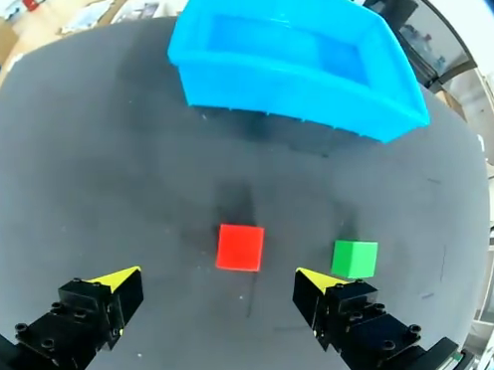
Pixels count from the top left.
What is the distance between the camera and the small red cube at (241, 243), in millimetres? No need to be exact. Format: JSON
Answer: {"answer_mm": 136}
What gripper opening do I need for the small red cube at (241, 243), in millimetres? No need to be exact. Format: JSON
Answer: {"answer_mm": 29}
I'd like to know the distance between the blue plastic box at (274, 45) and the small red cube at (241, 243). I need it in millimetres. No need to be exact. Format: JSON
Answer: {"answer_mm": 215}
